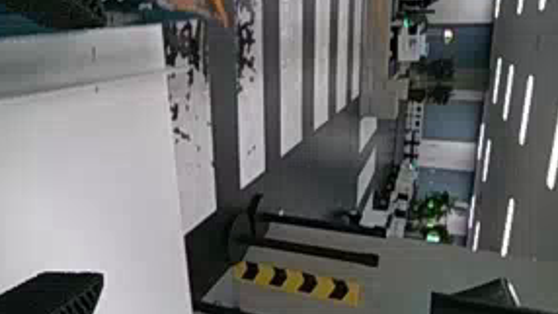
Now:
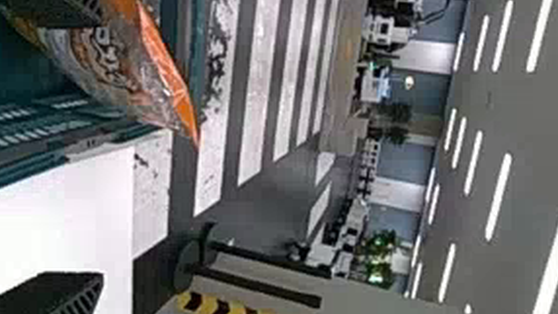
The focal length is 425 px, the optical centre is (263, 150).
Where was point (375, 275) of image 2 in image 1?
[431, 237]
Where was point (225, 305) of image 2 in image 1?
[282, 272]
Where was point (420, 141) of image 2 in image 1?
[466, 97]
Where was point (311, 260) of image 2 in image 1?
[364, 224]
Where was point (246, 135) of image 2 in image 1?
[284, 104]
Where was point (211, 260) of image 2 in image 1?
[263, 231]
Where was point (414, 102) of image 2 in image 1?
[455, 57]
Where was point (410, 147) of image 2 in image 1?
[456, 104]
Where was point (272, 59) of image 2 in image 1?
[301, 23]
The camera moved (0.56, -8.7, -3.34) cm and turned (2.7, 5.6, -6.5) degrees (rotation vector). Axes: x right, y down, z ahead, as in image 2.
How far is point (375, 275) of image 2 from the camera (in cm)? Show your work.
Match in image 1: (431, 237)
Lens distortion: small
Corrected for the turn = (431, 237) rotated by (-2.7, -5.6, 6.5) degrees = (375, 271)
Shift in y = 271 − 275 = -4 px, too small to triangulate
Depth by eye ≈ 1017.3 cm
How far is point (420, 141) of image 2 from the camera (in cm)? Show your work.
Match in image 1: (466, 97)
Lens distortion: small
Corrected for the turn = (466, 97) rotated by (-2.7, -5.6, 6.5) degrees = (420, 139)
Shift in y = 139 − 141 = -2 px, too small to triangulate
Depth by eye ≈ 1443.9 cm
